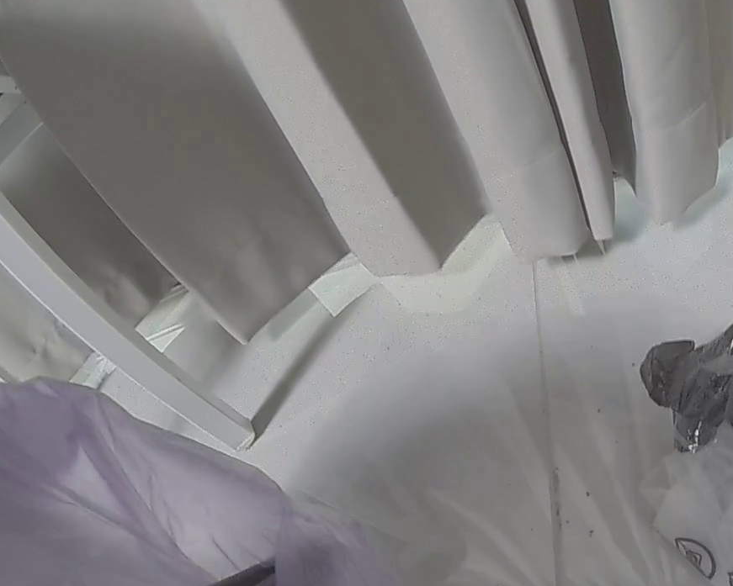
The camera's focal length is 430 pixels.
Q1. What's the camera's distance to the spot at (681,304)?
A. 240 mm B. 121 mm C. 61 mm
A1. A

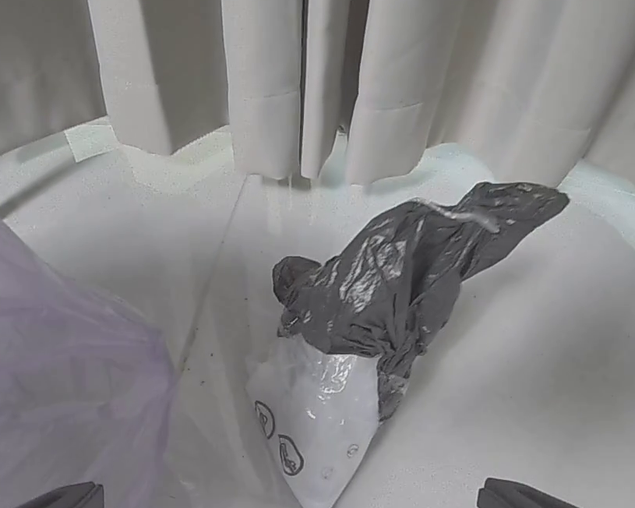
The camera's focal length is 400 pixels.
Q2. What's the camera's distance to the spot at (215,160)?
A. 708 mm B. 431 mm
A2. B

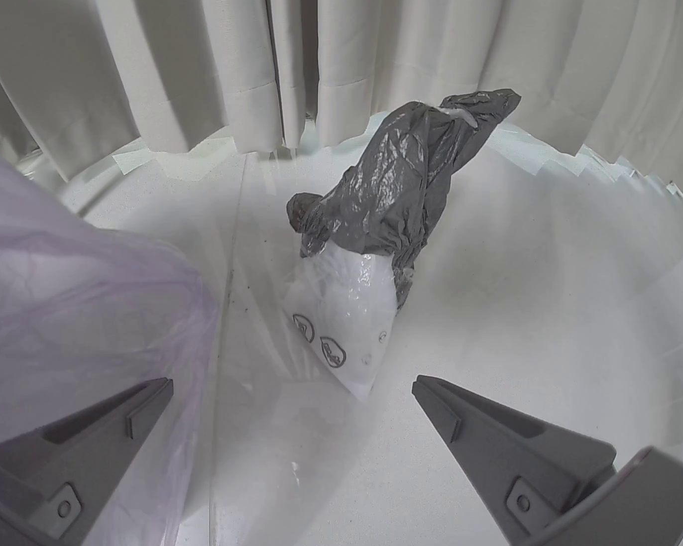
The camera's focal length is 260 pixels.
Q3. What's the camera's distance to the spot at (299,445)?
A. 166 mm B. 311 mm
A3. A

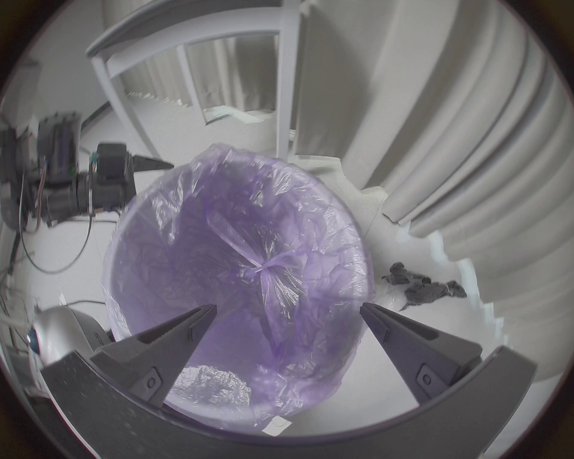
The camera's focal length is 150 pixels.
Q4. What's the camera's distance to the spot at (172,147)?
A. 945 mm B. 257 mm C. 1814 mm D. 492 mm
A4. D

